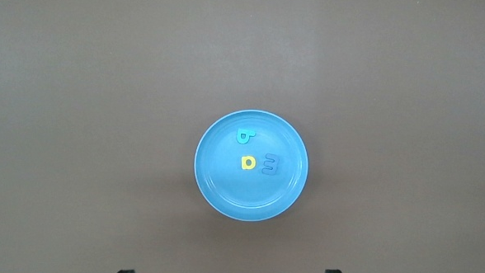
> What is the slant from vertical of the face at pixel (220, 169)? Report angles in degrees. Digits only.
83
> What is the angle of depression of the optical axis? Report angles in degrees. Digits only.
85
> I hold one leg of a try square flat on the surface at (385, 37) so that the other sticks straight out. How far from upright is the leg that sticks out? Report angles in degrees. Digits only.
0
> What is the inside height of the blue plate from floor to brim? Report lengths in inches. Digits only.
0.7
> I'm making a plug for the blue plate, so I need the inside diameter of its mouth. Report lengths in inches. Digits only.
7.2
